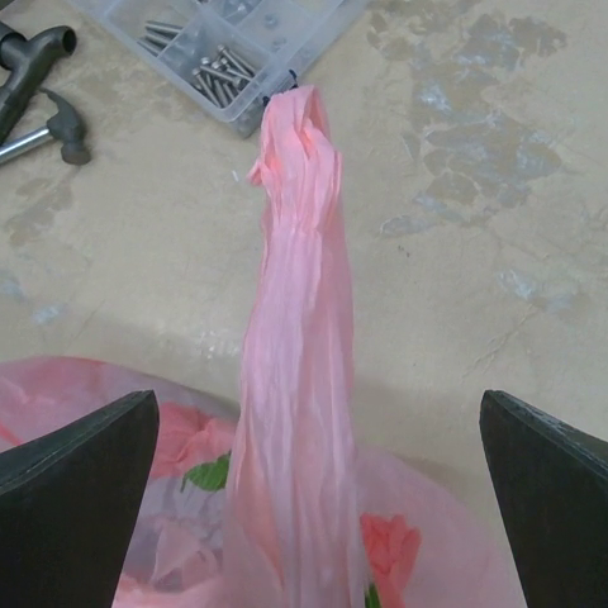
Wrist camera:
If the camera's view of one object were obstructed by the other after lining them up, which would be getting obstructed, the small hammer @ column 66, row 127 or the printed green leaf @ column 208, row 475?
the small hammer
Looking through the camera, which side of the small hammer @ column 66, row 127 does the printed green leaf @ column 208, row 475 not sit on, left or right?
left
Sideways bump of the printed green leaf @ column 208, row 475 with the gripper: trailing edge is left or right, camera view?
right
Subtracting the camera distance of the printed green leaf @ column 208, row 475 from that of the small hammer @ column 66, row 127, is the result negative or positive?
positive
